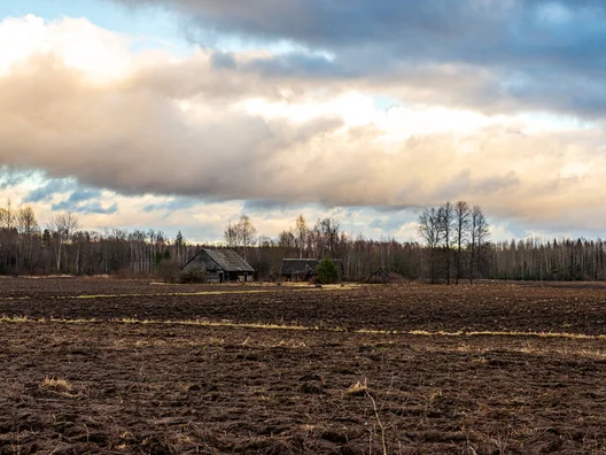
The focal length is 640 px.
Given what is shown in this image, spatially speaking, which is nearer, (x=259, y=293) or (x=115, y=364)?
(x=115, y=364)

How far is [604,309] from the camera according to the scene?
35.1 metres

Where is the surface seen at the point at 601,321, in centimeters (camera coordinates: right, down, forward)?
(1329, 416, 2847)

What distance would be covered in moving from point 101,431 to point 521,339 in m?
17.0

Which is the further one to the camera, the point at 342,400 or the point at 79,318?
the point at 79,318

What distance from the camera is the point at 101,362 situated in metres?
14.6

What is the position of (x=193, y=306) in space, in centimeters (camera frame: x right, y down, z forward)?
(-633, 455, 3703)

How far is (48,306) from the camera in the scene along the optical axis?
36142 mm

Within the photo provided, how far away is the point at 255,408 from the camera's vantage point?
31.9 feet

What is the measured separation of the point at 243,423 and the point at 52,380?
178 inches

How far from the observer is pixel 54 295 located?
46585mm

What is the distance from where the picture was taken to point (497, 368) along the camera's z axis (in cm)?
1411

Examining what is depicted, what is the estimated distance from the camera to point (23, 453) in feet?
24.1

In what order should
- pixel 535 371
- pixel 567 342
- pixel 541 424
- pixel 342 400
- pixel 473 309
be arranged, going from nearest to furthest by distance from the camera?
pixel 541 424
pixel 342 400
pixel 535 371
pixel 567 342
pixel 473 309

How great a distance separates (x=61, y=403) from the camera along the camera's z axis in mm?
9923

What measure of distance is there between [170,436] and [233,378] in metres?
4.56

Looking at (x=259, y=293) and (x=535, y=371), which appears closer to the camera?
(x=535, y=371)

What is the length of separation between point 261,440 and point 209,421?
1.48m

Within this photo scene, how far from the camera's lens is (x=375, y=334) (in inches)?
898

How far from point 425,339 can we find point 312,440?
14066mm

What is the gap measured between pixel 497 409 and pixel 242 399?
400cm

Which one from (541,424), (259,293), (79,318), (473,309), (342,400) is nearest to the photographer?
(541,424)

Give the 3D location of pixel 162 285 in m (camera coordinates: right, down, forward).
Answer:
(-16.10, 6.65, 73.45)
